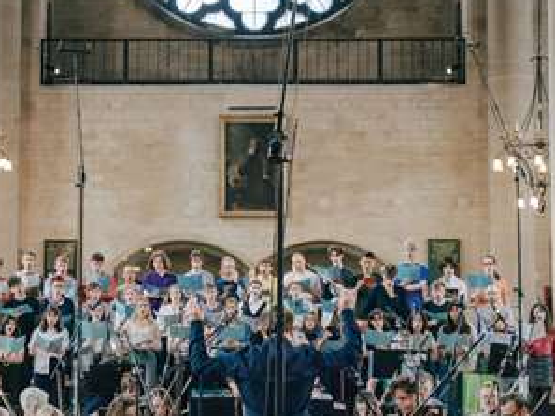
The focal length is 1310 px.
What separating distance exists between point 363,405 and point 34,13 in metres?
15.1

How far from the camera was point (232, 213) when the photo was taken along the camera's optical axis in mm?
23649

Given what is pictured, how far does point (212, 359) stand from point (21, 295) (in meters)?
6.92

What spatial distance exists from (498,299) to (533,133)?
8.60 m

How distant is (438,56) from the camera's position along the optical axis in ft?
82.0

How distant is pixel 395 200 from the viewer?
23.7 m

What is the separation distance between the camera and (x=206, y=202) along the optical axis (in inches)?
936

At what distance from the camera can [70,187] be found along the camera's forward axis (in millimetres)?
23605

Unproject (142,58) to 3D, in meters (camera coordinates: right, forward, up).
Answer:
(-2.60, 25.36, 2.89)

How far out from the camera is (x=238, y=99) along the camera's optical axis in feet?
78.1

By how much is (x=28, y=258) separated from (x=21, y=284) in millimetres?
1597

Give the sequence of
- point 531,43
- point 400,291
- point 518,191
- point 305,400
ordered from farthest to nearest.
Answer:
1. point 531,43
2. point 518,191
3. point 400,291
4. point 305,400

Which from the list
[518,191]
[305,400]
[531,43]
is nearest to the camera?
[305,400]

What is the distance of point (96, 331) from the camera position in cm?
1309

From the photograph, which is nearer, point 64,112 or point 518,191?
point 518,191

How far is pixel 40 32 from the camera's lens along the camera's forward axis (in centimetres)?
2429

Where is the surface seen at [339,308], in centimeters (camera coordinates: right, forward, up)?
(60, 1272, -97)

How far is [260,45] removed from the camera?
25236mm

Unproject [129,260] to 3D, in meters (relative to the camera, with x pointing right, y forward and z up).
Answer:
(-2.70, 23.96, -0.95)

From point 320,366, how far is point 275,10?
58.9 feet

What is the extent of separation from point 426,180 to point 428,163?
0.30 meters

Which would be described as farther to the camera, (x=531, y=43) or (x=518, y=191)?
(x=531, y=43)

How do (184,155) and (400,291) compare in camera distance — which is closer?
(400,291)
